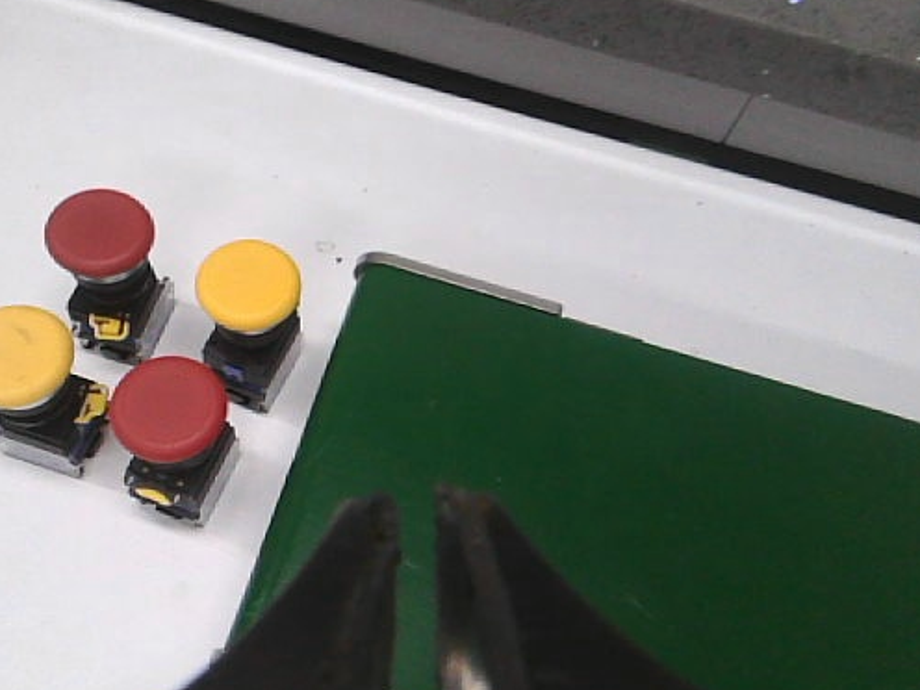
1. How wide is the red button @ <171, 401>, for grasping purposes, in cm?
3.7cm.
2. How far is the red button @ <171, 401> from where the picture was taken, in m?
0.301m.
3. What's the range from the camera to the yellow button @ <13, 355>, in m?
0.302m.
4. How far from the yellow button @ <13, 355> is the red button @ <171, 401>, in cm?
5.4cm.
